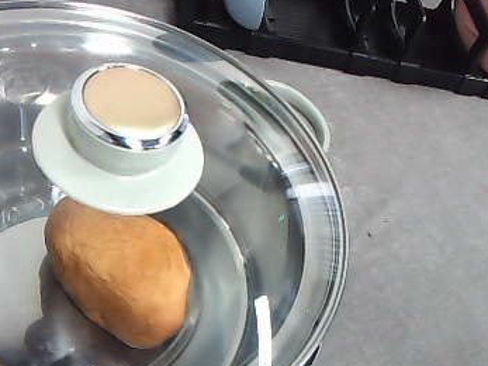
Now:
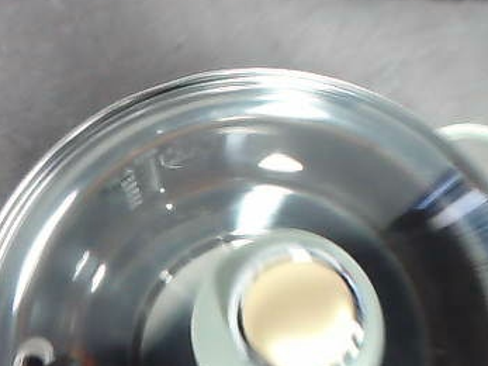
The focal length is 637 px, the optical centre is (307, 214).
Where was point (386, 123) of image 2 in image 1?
[204, 59]
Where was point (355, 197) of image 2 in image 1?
hidden
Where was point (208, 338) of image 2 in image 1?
[49, 144]
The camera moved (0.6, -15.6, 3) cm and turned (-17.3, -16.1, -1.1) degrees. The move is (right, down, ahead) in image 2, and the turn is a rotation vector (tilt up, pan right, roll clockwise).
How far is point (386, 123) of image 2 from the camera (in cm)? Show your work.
In image 1: (204, 59)
Lens distortion: small
Corrected for the turn = (204, 59) rotated by (17.3, 16.1, 1.1) degrees = (389, -168)
Shift in y = -168 - 123 = -291 px
Pixels from centre = -168 - 214 = -382 px
Depth = (focal length × move down - pixels from centre × move ahead) / shift = (637 × (-15.6) - (-382) × 3) / (-291) = (-9937.2 - (-1146)) / (-291) = -8791.2 / (-291) = 30.2 cm
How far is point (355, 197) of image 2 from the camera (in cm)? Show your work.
In image 1: hidden, so can't triangulate
Estimated depth ≈ 36.2 cm
